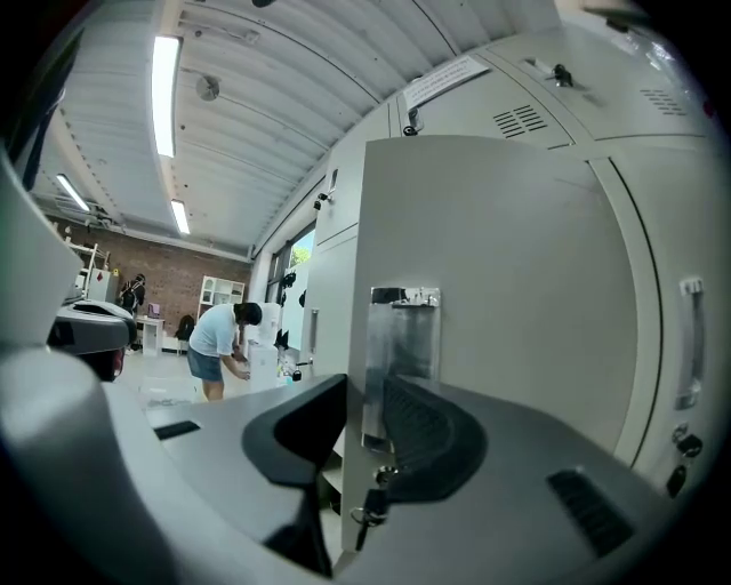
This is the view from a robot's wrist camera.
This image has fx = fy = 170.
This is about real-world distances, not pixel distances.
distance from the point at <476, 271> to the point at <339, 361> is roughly 284 mm
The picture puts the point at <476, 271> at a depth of 103 mm.
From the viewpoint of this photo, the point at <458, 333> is 101 mm away.
